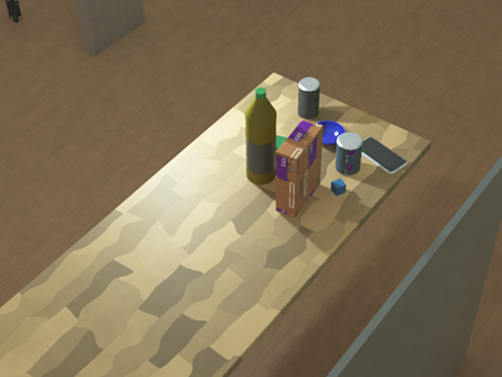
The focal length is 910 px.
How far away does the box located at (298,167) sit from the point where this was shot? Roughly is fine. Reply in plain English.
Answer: The box located at (298,167) sits about 8ft away.
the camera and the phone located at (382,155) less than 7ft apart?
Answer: Nope.
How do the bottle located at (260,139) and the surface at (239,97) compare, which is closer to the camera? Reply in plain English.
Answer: The bottle located at (260,139) is the nearer one.
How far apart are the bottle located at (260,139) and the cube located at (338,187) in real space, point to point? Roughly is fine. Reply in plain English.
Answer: roughly 1ft
